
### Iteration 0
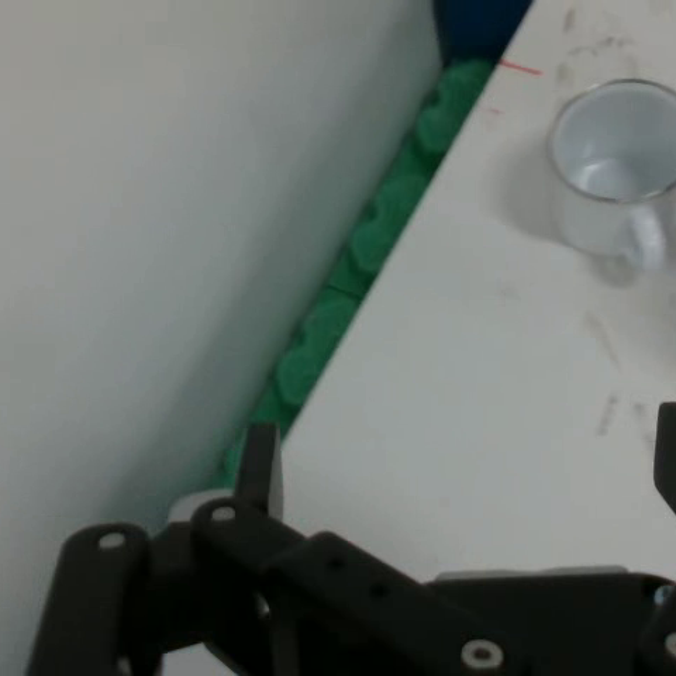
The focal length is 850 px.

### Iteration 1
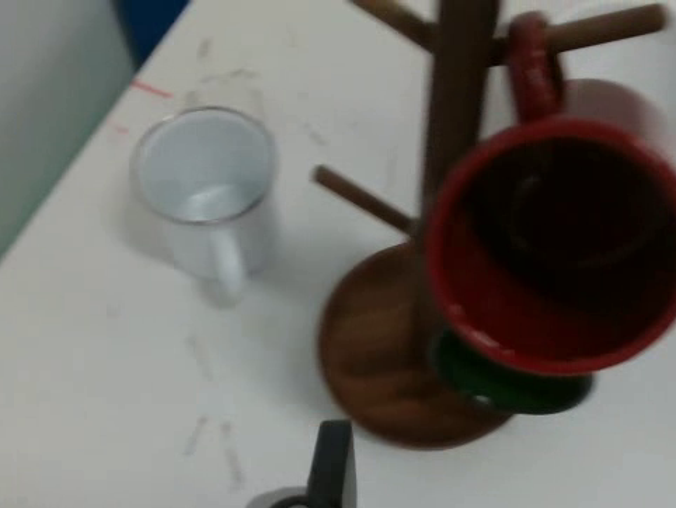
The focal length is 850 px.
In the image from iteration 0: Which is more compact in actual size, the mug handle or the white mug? The mug handle
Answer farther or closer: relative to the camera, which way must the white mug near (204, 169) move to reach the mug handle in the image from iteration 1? Closer
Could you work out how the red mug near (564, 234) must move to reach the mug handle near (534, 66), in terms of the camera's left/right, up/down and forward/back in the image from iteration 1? Left 3.1 centimeters, up 4.6 centimeters and back 10.4 centimeters
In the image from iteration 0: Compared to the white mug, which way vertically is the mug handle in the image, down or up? Down
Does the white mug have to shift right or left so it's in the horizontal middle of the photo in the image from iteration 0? Left
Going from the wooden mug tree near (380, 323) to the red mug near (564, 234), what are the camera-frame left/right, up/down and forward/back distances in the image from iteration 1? Right 8.9 centimeters, up 3.9 centimeters and back 14.8 centimeters
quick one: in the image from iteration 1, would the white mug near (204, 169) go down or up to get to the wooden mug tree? Down
